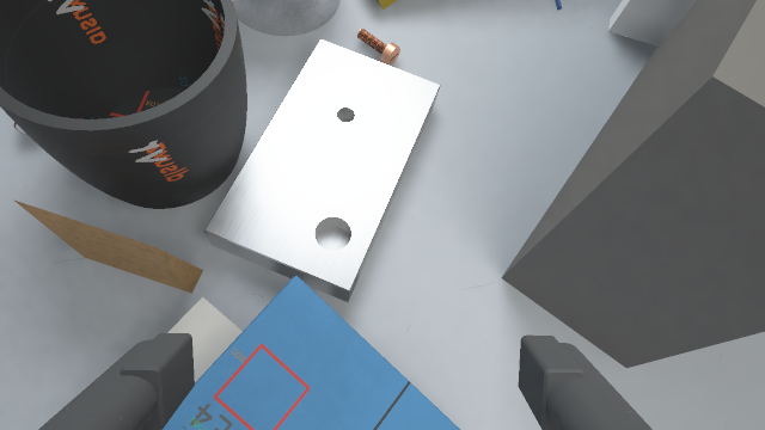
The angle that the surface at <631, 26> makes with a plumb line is 0 deg.
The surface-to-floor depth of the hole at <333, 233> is 1 cm.
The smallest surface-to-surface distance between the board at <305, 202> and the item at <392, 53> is 1 cm.
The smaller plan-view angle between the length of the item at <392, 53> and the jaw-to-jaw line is 38 deg.
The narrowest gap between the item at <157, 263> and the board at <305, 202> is 1 cm.
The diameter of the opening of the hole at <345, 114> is 1 cm.
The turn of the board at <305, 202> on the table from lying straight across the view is 68 deg.
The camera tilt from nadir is 25 deg.
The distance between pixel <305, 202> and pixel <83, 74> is 11 cm.
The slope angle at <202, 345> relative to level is 0 deg.
